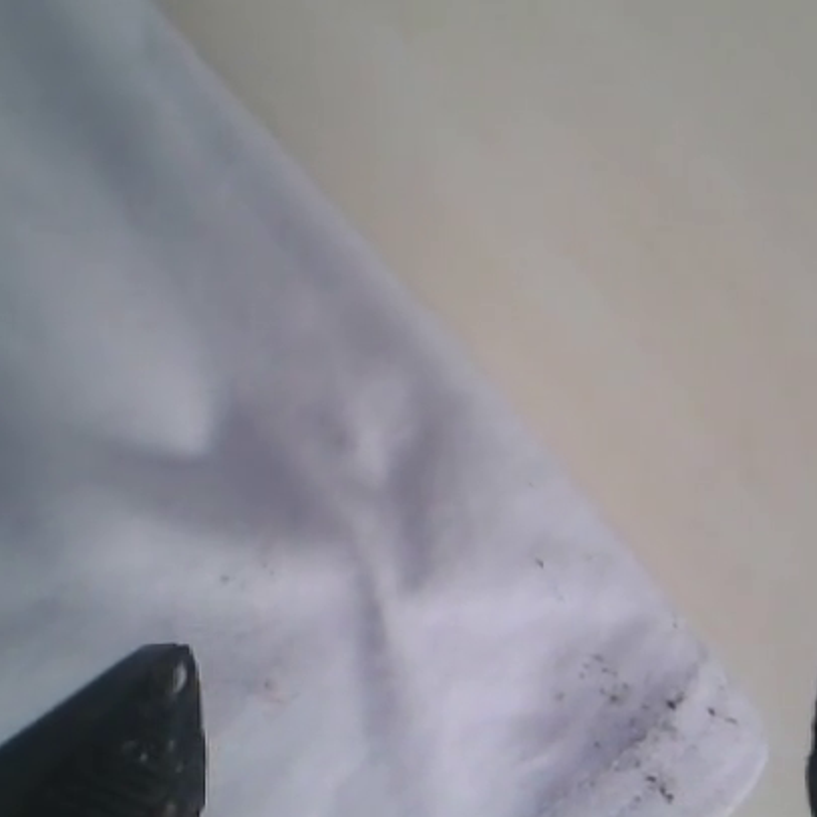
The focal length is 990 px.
Operator: What left-right shift would put the TCP in line with the shirt at (172, 403) in mm?
Robot: 50 millimeters left
Operator: How far away does the shirt at (172, 403) sit from the point where this was shot in mm?
Robot: 152 millimeters
